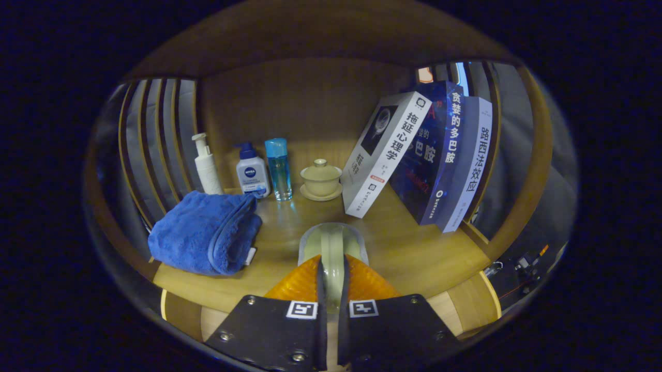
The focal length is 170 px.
Q: Determine the distance from the blue cap located at (247, 152) to the folded blue towel located at (207, 232).
A: about 20.3 cm
Q: If I'm looking through this camera, how far away is the folded blue towel located at (207, 232)?
A: about 15.6 cm
Q: Of the wooden countertop located at (414, 253) and the saucer located at (315, 198), which is a longer way from the camera?
A: the saucer
Q: Depth of the blue cap located at (247, 152) minus depth of the point at (399, 283)?
A: about 13.1 cm
Q: The white pump bottle located at (206, 165) and the saucer located at (315, 198): distance?
A: about 24.1 cm
Q: How far away does the white pump bottle located at (206, 165) sit from the point where this was shot?
A: about 26.5 cm
